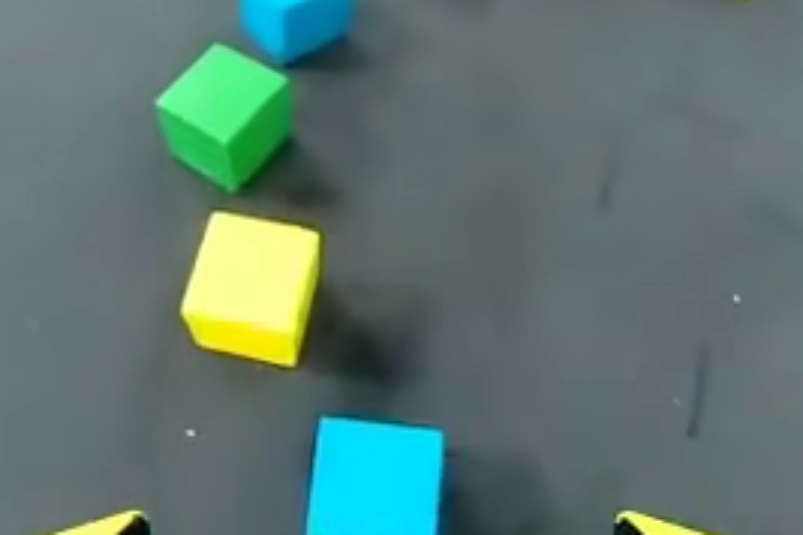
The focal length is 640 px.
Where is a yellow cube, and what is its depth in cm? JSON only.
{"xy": [254, 275], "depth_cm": 16.0}
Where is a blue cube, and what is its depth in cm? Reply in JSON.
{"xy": [374, 470], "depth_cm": 14.6}
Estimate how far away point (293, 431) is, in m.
0.176
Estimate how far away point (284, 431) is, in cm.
17.6
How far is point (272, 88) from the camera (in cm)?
18.2
